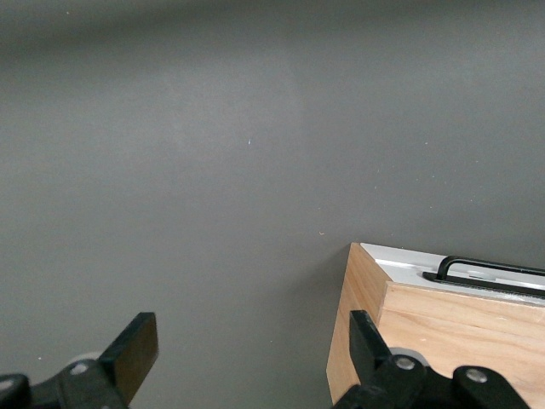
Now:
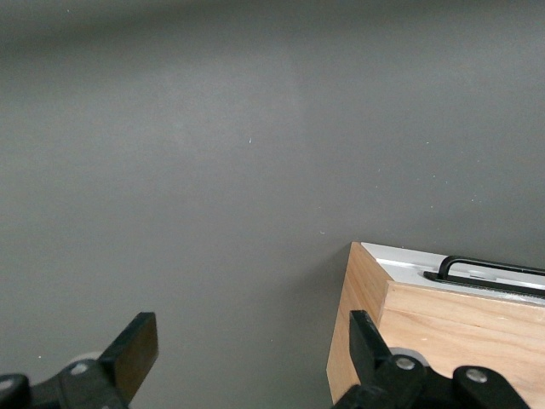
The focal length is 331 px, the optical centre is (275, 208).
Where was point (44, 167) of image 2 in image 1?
[44, 169]
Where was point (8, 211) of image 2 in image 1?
[8, 213]
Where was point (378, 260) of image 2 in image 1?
[377, 260]
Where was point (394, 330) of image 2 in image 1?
[393, 330]
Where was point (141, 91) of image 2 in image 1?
[141, 93]
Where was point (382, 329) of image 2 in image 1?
[381, 329]
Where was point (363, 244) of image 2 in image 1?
[362, 245]
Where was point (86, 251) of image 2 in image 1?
[86, 253]
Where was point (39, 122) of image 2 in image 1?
[39, 124]
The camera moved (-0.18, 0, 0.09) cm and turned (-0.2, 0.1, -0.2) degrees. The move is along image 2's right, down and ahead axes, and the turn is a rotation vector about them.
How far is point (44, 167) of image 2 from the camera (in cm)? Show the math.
Match in image 1: (44, 169)
Lens distortion: small
Without the rotation = (44, 169) rotated by (0.2, -0.1, 0.2) degrees = (43, 167)
Disparity in x = 43 - 44 = -1 px, too small to triangulate
Estimated depth: about 58.4 cm
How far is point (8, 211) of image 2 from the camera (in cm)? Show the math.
Match in image 1: (8, 213)
Lens distortion: small
Without the rotation = (8, 213) rotated by (0.2, -0.1, 0.2) degrees = (7, 211)
Disparity in x = 7 - 8 = -1 px, too small to triangulate
Estimated depth: about 59.6 cm
